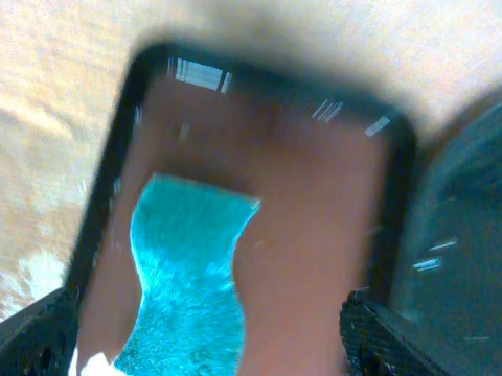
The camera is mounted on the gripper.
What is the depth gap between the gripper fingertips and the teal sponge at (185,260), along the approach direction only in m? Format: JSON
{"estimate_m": 0.095}
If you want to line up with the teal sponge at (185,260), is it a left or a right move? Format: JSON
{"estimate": "left"}
